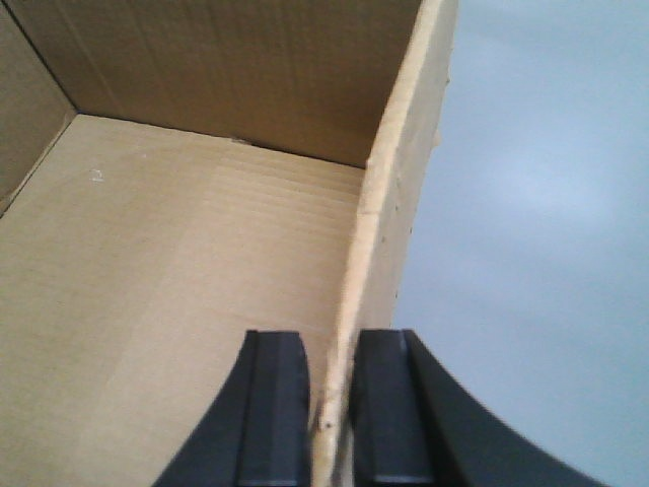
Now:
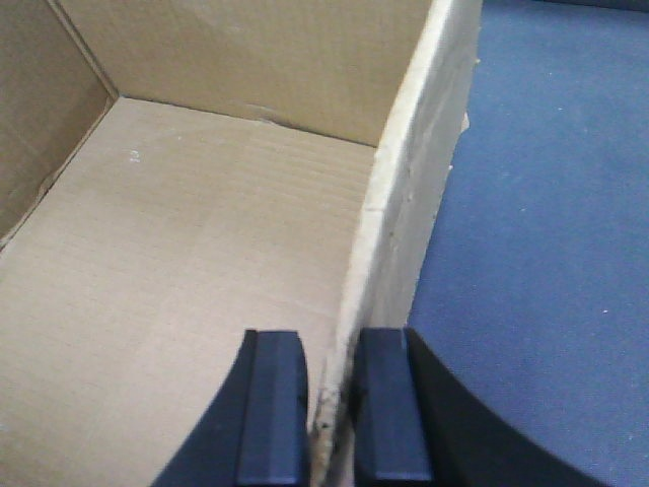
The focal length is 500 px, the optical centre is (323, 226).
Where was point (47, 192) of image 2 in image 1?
[2, 215]
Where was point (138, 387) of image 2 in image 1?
[108, 421]
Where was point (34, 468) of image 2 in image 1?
out of view
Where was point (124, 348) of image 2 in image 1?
[90, 380]
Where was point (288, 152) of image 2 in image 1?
[258, 168]
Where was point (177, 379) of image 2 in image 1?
[150, 411]
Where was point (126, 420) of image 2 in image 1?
[96, 457]
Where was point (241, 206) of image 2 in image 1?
[211, 225]
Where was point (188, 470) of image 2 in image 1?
on the gripper
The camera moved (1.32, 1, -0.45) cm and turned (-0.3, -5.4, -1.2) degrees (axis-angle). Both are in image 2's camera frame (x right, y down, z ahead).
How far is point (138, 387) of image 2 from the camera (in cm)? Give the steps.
Same point in image 1: (108, 421)
Lens distortion: small
Corrected for the turn = (108, 421) rotated by (0.3, 5.4, 1.2) degrees = (158, 407)
Disparity in x = 158 - 138 = 20 px
Pixels from centre = 158 - 323 = -165 px
Depth = (focal length · move right - pixels from centre · move ahead) / disparity = (500 · 1.32 - (-165) · (-0.45)) / 20 = (660 - 74.25) / 20 = 585.75 / 20 = 29.3 cm
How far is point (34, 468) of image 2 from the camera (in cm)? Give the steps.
Same point in image 1: out of view, so can't triangulate
Depth ≈ 27.5 cm
